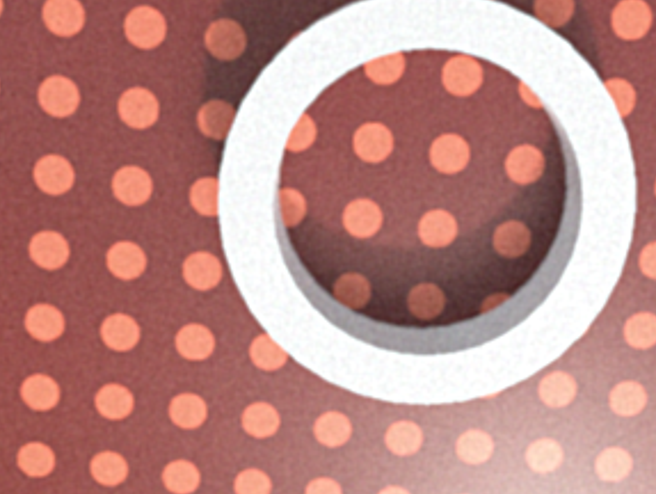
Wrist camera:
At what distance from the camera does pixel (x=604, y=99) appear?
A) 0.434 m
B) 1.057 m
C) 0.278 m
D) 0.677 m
C
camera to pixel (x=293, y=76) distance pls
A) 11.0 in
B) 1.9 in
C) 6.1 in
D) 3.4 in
A
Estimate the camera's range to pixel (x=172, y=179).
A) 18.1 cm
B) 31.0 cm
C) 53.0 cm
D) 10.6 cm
B
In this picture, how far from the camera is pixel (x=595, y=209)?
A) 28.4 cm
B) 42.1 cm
A
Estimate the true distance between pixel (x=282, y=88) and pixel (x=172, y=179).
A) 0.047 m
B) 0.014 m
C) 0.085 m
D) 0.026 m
A
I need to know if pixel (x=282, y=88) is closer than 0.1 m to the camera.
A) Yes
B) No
B
